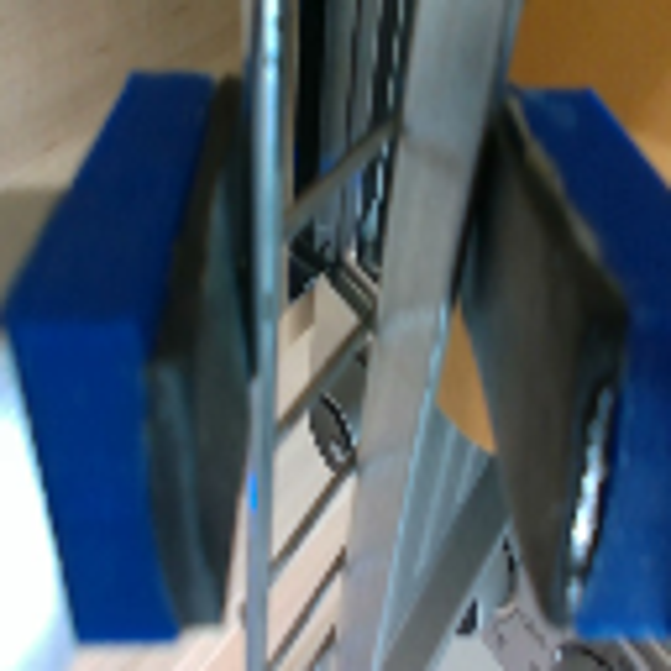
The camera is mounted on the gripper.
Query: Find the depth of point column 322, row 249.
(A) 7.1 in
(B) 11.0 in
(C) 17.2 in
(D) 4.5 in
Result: B
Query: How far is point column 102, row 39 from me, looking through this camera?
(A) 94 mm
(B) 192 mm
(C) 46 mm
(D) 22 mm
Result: B
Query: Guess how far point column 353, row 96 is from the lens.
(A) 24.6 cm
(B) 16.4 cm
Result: A
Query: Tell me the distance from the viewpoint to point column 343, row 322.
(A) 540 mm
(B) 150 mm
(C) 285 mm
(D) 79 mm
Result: C
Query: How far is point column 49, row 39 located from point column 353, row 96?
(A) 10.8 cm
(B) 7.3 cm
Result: A
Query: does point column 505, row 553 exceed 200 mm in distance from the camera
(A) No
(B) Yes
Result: B
